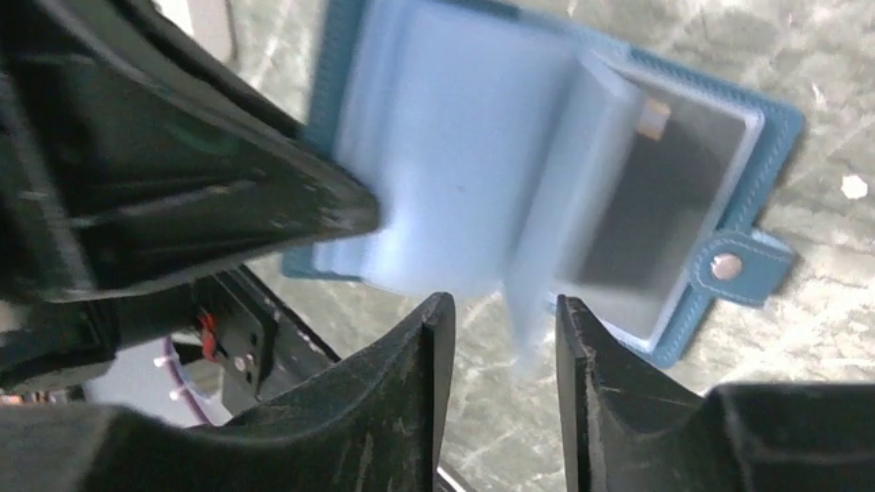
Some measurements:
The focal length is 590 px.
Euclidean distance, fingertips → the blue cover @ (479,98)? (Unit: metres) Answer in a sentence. Measured at the fingertips, my distance to the blue cover @ (479,98) is 0.067 metres.
